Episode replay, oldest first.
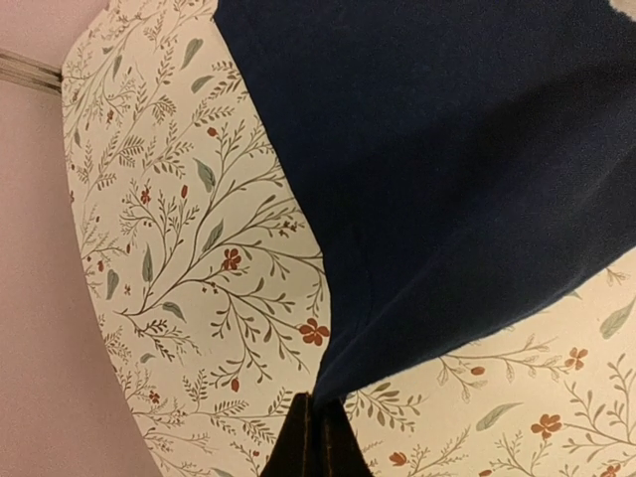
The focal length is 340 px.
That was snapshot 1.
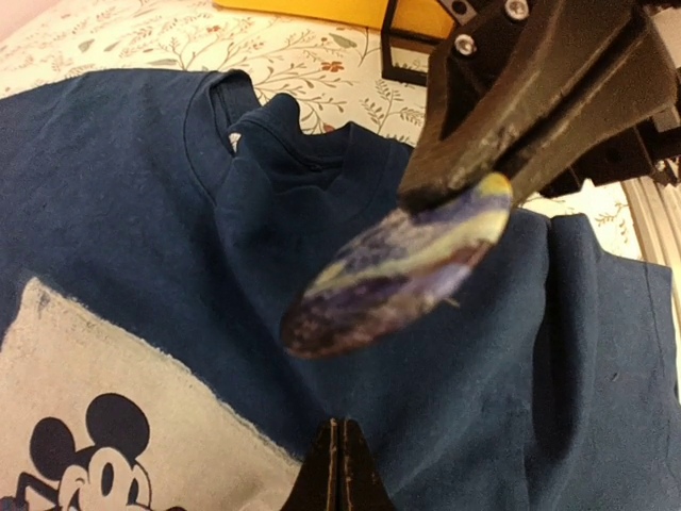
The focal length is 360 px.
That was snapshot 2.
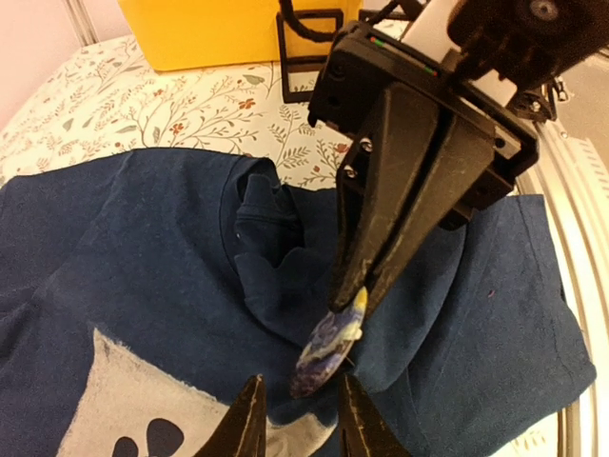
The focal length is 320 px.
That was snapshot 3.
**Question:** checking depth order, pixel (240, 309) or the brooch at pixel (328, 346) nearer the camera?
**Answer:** the brooch at pixel (328, 346)

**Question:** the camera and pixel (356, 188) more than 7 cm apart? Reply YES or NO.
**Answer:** YES

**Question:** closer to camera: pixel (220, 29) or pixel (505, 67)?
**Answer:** pixel (505, 67)

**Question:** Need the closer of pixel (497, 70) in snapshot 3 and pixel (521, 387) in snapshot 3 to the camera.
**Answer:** pixel (497, 70) in snapshot 3

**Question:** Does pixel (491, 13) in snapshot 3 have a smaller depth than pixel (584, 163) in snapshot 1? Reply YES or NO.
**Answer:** YES

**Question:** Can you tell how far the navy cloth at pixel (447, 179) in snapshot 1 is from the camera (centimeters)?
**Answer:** 17.9 cm

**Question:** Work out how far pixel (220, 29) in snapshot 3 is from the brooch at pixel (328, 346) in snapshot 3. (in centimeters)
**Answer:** 35.0 cm

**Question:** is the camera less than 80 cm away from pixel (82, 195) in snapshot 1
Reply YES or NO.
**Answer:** YES

